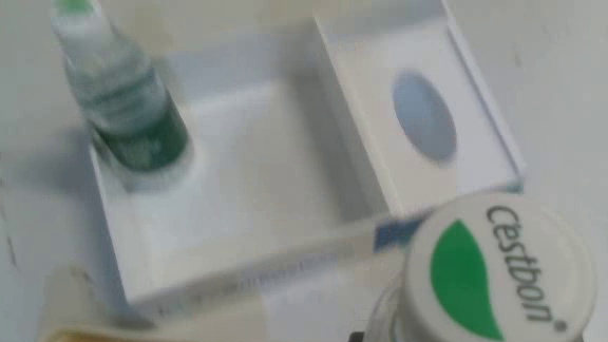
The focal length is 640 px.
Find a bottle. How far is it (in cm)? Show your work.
Position in the image: (137, 127)
Opposite edges: (80, 106), (155, 69)
Span in pixels = sqrt((155 - 80)^2 + (106 - 69)^2) = 84 px
Actual span: about 5.6 cm
Depth = focal length * actual span / span in pixels = 640 * 5.6 / 84 = 42.7 cm
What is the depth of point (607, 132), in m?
0.57
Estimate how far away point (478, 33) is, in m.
0.61
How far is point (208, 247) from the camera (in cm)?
53.3
